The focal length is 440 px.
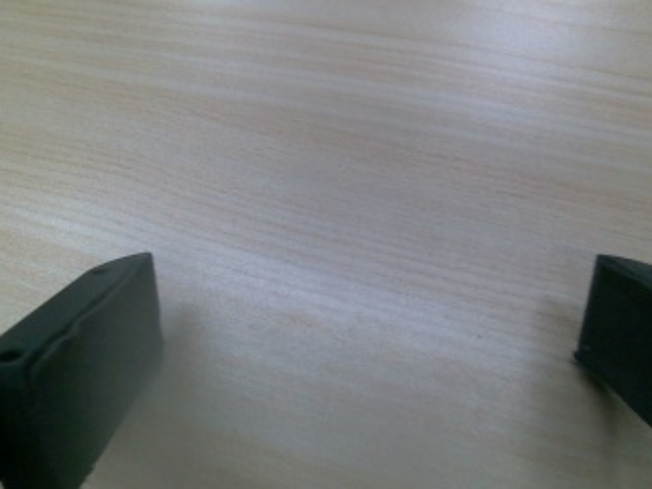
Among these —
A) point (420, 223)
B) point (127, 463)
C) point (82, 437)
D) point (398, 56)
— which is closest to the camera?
point (82, 437)

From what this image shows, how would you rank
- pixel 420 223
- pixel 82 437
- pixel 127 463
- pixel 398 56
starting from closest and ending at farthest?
pixel 82 437, pixel 127 463, pixel 420 223, pixel 398 56

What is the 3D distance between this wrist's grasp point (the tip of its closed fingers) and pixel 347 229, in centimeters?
1.3

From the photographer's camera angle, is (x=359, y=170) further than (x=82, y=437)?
Yes

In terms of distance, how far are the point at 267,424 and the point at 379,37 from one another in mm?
117

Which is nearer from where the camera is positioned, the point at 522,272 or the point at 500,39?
the point at 522,272

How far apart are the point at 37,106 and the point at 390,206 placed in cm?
10.6

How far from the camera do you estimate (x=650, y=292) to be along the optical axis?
7.2cm

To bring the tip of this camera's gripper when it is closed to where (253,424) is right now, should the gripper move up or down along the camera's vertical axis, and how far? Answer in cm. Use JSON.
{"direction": "down", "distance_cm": 3.0}

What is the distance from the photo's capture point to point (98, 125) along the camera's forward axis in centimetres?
12.6

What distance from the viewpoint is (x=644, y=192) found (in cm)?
11.7

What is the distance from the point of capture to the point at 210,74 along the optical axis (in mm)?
133

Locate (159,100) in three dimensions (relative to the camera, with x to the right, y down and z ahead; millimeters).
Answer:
(-49, -42, 129)

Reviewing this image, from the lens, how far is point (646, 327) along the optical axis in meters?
0.073

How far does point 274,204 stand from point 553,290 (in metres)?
0.072

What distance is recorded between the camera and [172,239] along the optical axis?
0.112 meters

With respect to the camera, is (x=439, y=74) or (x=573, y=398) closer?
(x=573, y=398)

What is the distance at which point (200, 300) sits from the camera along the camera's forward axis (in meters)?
0.105

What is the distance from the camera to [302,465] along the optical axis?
0.300ft

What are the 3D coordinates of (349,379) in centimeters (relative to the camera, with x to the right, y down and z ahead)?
(0.5, 3.0, 9.8)

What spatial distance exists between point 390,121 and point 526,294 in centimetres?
6.0

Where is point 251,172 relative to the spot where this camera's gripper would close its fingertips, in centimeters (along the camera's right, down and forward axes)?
(-3.0, -2.8, 0.7)

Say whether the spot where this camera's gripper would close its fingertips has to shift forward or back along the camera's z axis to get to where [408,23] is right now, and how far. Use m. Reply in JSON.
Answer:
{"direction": "forward", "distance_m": 0.030}

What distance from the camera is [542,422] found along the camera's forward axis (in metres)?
0.094

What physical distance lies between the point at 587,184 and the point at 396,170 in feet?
0.169

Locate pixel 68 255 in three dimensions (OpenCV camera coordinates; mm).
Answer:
(-64, 3, 110)

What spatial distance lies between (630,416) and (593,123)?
79mm
